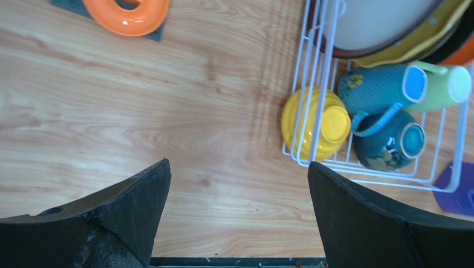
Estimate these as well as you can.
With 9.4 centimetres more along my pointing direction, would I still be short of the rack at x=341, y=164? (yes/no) yes
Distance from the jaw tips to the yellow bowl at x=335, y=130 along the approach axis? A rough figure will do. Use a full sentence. Along the gripper's pointing direction, the yellow bowl at x=335, y=130 lies ahead of the fingertips by 15 centimetres.
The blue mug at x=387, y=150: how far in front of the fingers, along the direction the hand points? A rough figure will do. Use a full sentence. The forward offset of the blue mug at x=387, y=150 from the gripper's fingertips along the gripper's pointing direction is 15 centimetres.
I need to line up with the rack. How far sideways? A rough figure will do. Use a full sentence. The left/right gap between the gripper fingers and the rack measures 19 centimetres to the right.
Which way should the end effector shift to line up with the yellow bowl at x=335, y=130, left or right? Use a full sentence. In this image, the yellow bowl at x=335, y=130 sits on the gripper's right.
